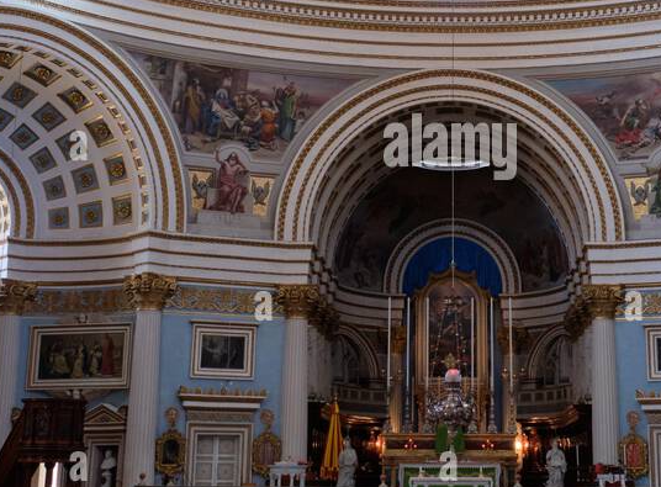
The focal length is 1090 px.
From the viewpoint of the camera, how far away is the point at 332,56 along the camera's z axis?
28.7 m

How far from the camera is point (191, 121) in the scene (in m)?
28.0

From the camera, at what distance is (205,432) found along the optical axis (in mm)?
27415

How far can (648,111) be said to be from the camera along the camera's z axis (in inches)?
1080

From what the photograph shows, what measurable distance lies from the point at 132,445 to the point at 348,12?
12207 millimetres

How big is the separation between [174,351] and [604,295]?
10.9 metres

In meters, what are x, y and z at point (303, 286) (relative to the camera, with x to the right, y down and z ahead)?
(-0.64, 1.10, 28.28)

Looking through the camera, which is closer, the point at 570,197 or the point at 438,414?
the point at 570,197

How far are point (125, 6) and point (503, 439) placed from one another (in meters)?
16.3

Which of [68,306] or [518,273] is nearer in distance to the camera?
[68,306]

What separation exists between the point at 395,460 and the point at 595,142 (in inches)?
409

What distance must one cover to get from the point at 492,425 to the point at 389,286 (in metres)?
6.13

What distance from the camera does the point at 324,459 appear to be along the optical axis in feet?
106

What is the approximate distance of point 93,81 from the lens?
27.0 metres

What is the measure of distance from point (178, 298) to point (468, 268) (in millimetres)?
13369

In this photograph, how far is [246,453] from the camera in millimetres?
27371

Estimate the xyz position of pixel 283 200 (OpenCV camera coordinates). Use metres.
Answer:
(-1.19, -1.13, 28.55)

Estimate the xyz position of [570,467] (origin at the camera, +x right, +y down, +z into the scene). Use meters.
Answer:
(7.35, 6.87, 33.03)

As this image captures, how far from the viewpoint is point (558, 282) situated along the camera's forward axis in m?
36.4

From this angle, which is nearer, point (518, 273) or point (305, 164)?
point (305, 164)

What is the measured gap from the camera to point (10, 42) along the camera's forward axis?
26.1 metres
